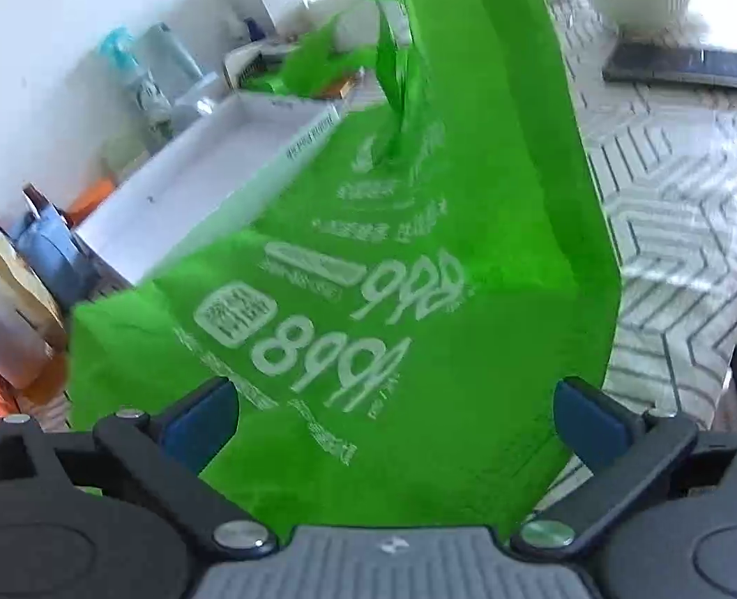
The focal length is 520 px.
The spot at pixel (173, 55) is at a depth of 61 centimeters.
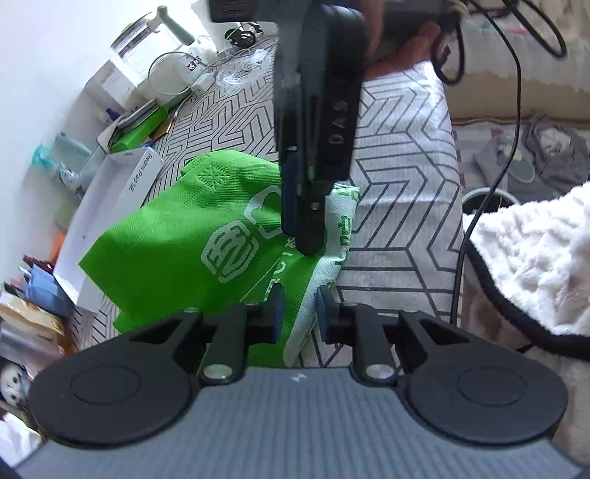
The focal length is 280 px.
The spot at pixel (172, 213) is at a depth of 18 centimeters.
